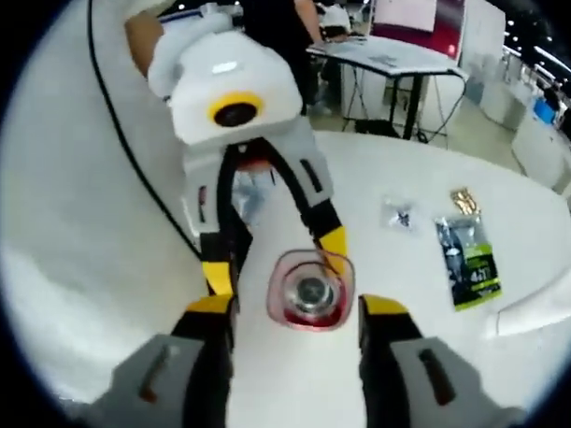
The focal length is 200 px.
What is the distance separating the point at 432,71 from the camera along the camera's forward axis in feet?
0.754

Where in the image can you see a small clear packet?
(397, 215)

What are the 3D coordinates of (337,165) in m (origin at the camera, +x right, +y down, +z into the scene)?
(0.098, -0.091, 0.353)

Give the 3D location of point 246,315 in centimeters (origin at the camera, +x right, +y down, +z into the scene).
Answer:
(-5.3, 13.4, 23.2)

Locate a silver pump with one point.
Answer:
(311, 292)

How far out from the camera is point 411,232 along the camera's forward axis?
250 mm

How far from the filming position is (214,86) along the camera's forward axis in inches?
2.66

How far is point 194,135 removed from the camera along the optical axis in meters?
0.095

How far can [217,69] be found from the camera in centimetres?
6.4

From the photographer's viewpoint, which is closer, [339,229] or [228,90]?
[228,90]

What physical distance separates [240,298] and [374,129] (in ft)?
5.629

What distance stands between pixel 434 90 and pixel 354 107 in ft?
2.748

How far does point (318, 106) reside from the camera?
189.7 centimetres

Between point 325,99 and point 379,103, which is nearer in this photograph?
point 379,103

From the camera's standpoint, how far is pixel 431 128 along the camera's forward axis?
1465 mm

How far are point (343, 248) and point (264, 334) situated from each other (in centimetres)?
16.5

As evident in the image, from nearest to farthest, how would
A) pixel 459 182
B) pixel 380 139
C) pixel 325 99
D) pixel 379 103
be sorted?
pixel 459 182 → pixel 380 139 → pixel 379 103 → pixel 325 99

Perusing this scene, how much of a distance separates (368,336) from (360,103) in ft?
6.343

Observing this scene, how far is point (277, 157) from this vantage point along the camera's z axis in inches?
5.44
